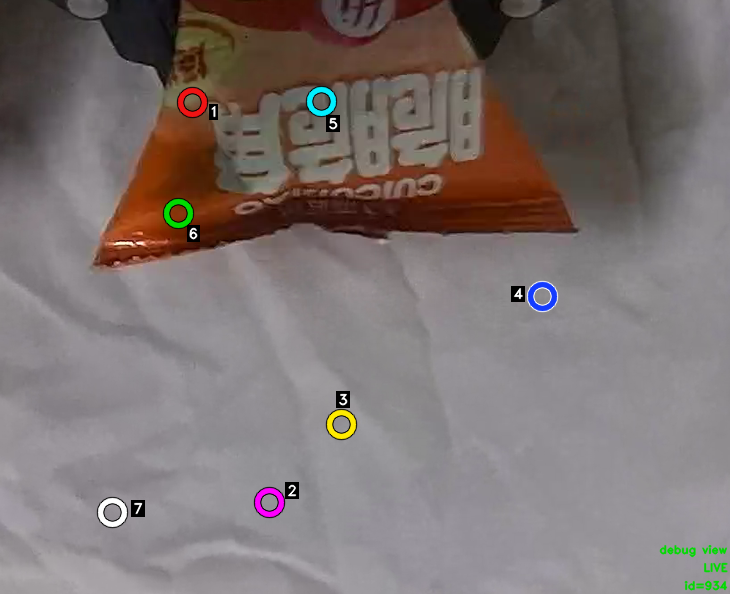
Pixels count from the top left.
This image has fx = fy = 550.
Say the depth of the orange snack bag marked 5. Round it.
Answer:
~7 cm
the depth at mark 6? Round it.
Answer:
~8 cm
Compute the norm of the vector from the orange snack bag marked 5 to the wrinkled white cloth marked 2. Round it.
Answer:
~7 cm
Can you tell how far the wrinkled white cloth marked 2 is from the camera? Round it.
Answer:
~9 cm
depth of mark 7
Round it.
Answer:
~9 cm
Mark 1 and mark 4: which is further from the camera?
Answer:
mark 4
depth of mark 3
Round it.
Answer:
~9 cm
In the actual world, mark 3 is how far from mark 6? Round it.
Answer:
~4 cm
